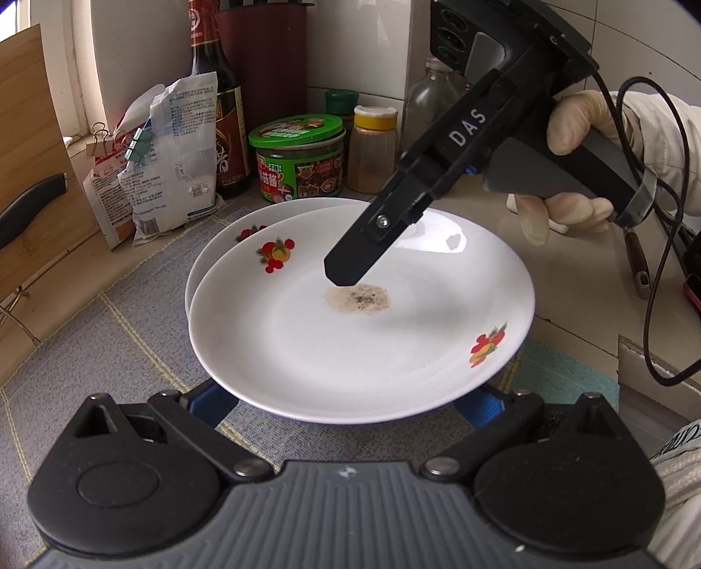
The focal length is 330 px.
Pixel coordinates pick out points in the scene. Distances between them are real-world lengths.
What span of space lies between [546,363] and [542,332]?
1.33 inches

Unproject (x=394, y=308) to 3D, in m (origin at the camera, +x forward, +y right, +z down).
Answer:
(0.178, 0.026, 0.008)

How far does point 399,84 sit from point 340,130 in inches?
3.98

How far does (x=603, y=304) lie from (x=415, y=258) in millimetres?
223

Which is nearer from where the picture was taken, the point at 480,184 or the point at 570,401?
the point at 570,401

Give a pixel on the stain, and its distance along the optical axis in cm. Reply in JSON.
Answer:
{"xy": [357, 299], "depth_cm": 18.6}

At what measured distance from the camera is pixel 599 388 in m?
0.185

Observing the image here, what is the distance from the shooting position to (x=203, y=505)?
0.150ft

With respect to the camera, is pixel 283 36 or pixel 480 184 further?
pixel 480 184

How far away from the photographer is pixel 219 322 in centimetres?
15.0

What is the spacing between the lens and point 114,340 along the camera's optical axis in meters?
0.210

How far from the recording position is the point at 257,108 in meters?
0.332

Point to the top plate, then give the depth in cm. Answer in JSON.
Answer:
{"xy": [351, 350], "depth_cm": 15.8}

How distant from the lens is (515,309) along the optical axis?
127 mm

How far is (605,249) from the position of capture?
32.1cm

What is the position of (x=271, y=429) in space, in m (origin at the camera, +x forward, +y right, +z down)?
(0.173, -0.043, 0.078)

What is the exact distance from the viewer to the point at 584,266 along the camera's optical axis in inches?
11.52

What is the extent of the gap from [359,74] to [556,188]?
0.305 metres

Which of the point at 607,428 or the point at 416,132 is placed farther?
the point at 416,132
